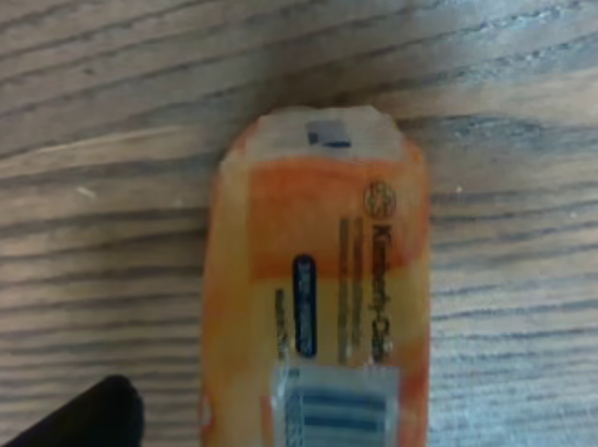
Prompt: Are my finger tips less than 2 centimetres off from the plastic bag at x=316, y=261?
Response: No

